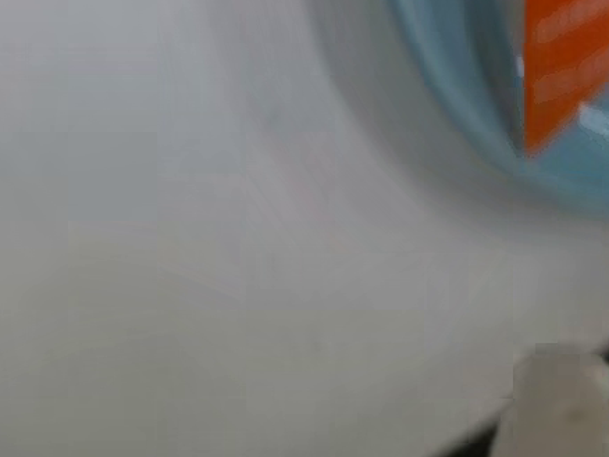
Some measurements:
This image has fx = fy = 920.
In camera coordinates, point (x=495, y=68) has a depth of thirty-two centimetres.
Point (x=67, y=239) lies at roughly thirty centimetres from the camera.
The depth of point (x=31, y=427) is thirty-one centimetres.
Taking depth into account, point (x=476, y=124) and point (x=31, y=427) are nineteen centimetres apart.
The camera's distance to point (x=545, y=86) comes out to thirty-one centimetres.
In the real scene, point (x=545, y=86) and point (x=495, y=68) are separated by two centimetres, point to point.
The camera sees point (x=476, y=124) at a depth of thirty-two centimetres.
